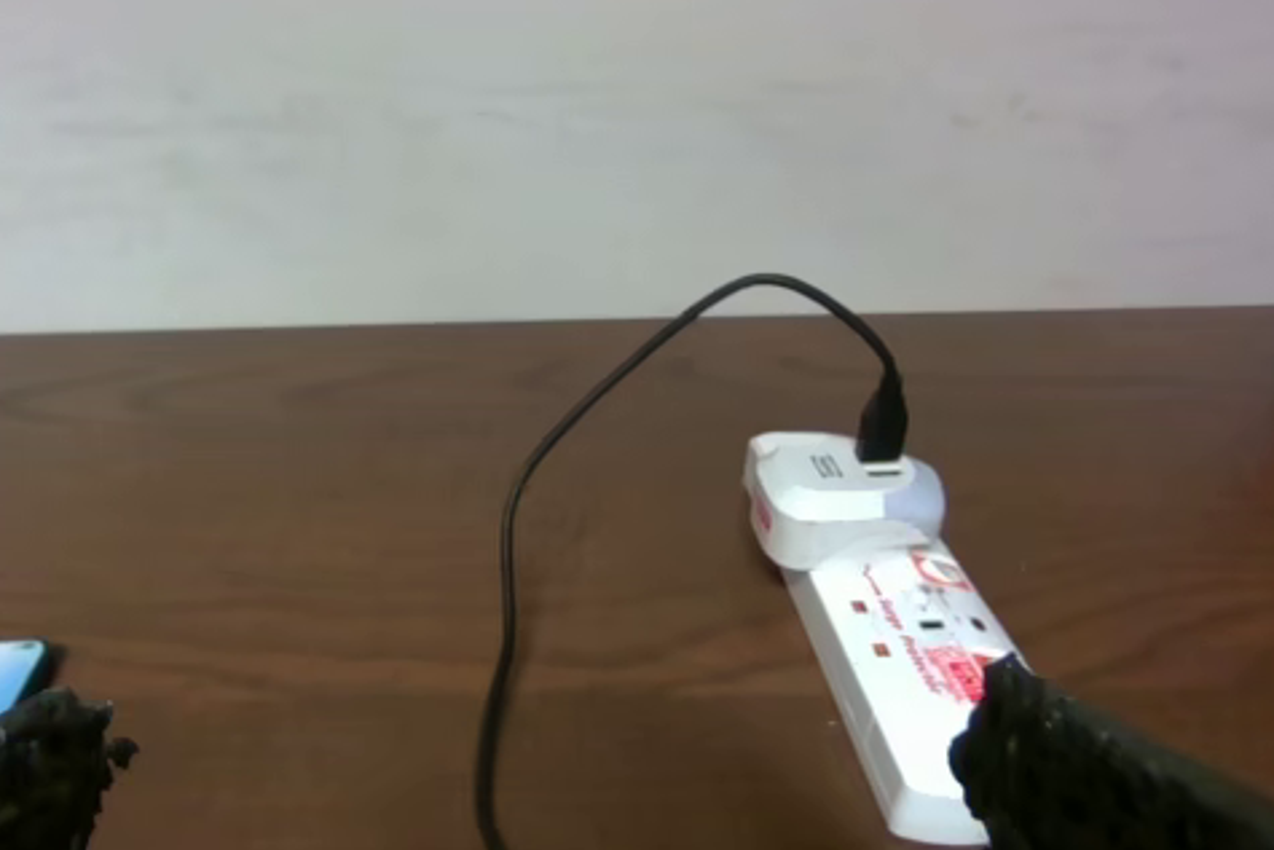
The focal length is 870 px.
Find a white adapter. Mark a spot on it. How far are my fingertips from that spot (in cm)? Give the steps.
Where the fingertips would meet: pixel (510, 769), depth ≈ 9.5 cm
White adapter: pixel (905, 631), depth ≈ 30.0 cm
Forward = object depth − fingertip depth = 30.0 − 9.5 = 20.5 cm
Right of the fingertips ≈ 13.6 cm
Down from the fingertips ≈ 2.8 cm
Total distance = √(forward² + right² + down²) = √(20.5² + 13.6² + 2.8²) = 24.8 cm
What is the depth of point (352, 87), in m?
0.534
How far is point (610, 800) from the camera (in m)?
0.281
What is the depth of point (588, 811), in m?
0.277
